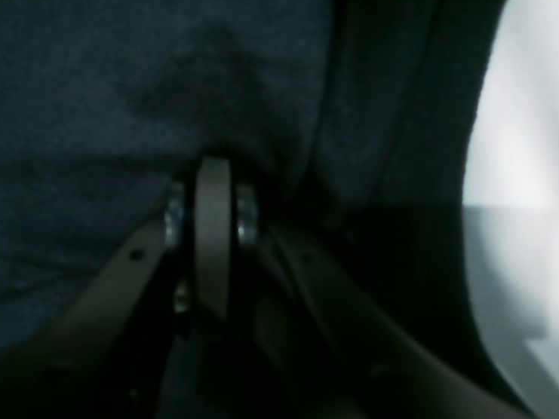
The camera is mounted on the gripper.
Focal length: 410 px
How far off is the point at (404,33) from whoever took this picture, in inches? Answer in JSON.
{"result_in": 4.1}
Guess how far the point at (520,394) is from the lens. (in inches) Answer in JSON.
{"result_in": 4.6}
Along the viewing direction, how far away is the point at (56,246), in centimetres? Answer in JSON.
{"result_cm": 13.2}
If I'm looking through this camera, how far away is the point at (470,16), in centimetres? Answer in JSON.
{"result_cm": 9.9}
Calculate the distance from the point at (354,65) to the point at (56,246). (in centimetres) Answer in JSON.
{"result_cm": 10.9}
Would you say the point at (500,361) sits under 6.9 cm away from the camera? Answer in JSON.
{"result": false}
